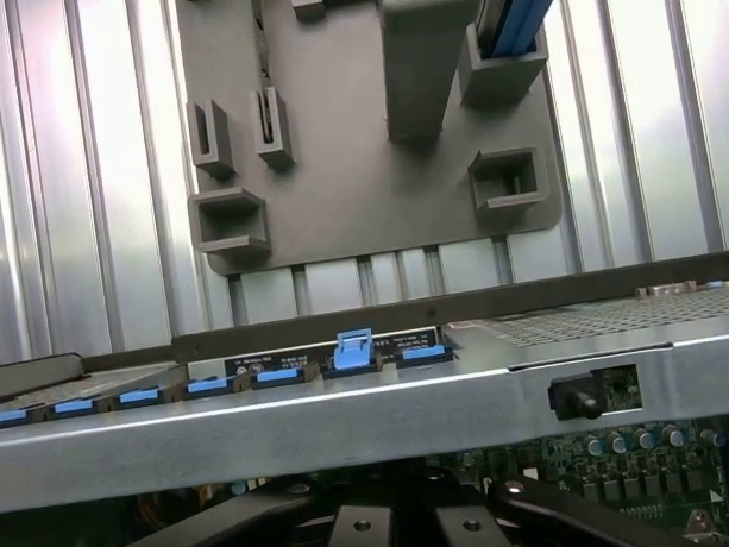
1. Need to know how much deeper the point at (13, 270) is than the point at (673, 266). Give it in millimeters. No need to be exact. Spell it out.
Forty-four millimetres
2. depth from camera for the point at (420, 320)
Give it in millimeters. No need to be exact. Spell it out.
Two hundred fifty-nine millimetres
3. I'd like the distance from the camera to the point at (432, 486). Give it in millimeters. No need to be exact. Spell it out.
One hundred one millimetres
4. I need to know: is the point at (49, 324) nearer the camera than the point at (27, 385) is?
No
